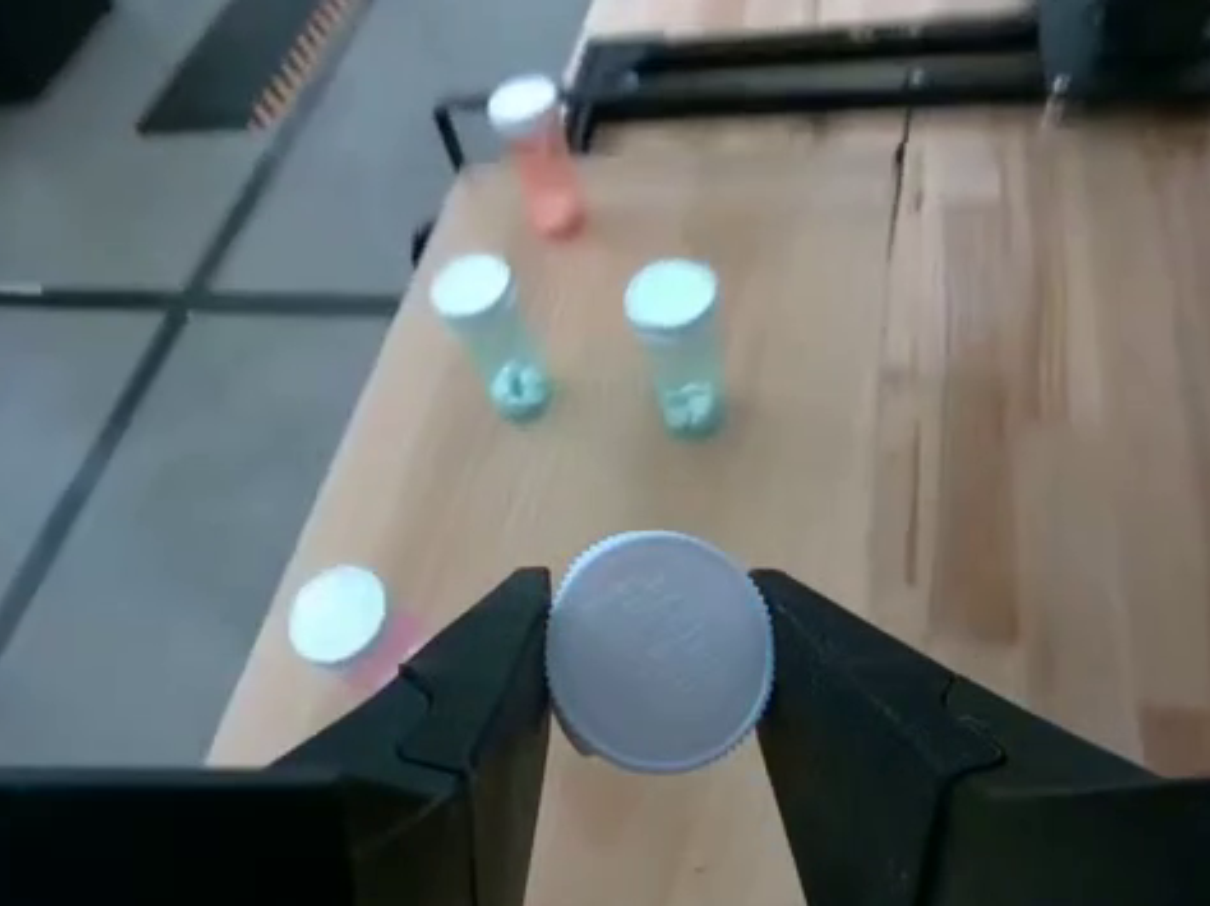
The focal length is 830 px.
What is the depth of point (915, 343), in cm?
46.4
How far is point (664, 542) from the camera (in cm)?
9.4
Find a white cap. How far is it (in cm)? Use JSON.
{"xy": [522, 103], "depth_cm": 31.0}
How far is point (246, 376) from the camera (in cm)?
181.0
